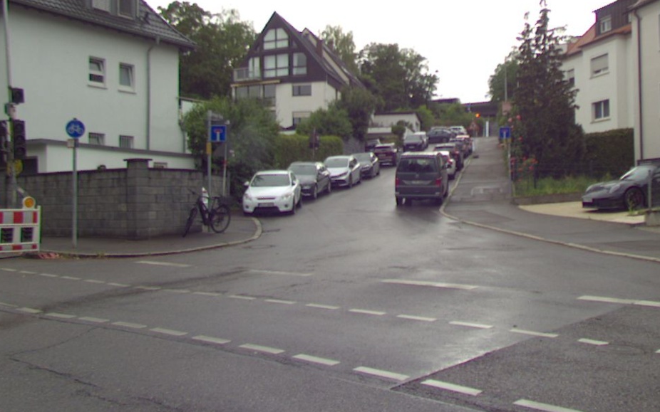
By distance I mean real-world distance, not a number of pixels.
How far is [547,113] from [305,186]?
11.1m

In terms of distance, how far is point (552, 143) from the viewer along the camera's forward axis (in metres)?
33.7

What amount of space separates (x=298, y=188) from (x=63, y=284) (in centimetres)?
1565

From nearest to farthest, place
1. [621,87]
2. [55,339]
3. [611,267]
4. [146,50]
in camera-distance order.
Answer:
1. [611,267]
2. [55,339]
3. [146,50]
4. [621,87]

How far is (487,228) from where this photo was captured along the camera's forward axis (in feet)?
63.7

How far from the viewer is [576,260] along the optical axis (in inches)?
478

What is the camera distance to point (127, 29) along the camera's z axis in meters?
28.4

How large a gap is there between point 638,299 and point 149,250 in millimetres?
11016

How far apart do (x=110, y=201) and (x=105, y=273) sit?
18.3 feet

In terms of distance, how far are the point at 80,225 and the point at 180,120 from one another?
13224mm

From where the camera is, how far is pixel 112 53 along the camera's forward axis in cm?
2867

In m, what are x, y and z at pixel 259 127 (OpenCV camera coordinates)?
(-2.76, -3.04, 28.43)

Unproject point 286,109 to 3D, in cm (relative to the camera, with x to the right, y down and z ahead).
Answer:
(-409, -913, 6914)

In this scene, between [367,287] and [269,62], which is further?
[269,62]

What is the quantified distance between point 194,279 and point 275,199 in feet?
41.6

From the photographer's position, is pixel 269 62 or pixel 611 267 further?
pixel 269 62

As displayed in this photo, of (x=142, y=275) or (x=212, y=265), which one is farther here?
(x=212, y=265)

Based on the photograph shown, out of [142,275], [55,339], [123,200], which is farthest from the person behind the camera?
[55,339]

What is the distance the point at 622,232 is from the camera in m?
16.6

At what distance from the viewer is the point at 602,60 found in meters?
43.8

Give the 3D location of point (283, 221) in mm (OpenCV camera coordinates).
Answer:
(-1546, 499, 24211)

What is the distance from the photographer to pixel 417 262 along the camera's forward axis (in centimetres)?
1267

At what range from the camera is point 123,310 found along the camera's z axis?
1771cm
